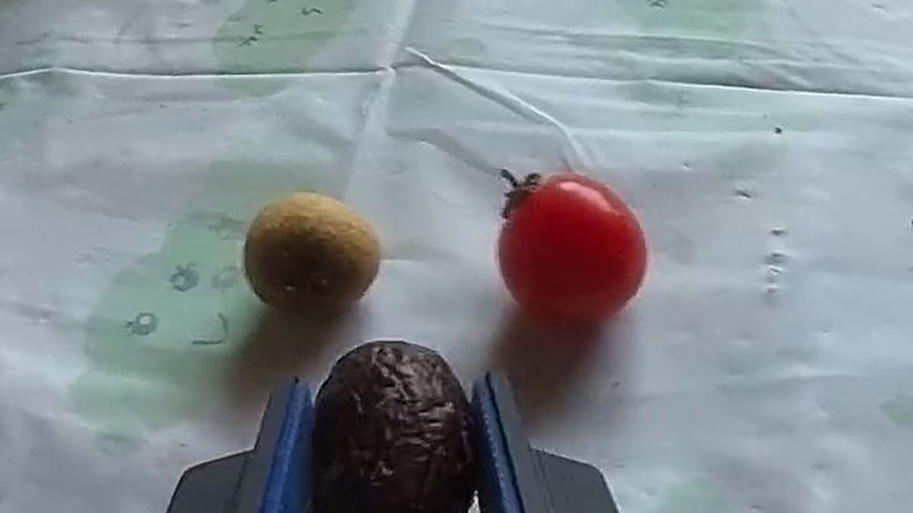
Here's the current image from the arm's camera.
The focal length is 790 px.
Query: What's the depth of the small brown rounded fruit @ (308, 255) in this frame? Round it.
Result: That's 16cm.
Query: is the small brown rounded fruit @ (308, 255) over 6cm wide
Write 1 for yes and 0 for no.
Result: 0
Query: width of the small red tomato-like fruit @ (573, 249)? Round it.
Result: It measures about 3cm.
Query: How far away does the small red tomato-like fruit @ (573, 249) sit from the point where this was shot? Round it.
Result: Approximately 14cm.
Query: Quick one: depth of the wrinkled dark fruit @ (394, 453)? Round it.
Result: Approximately 10cm.
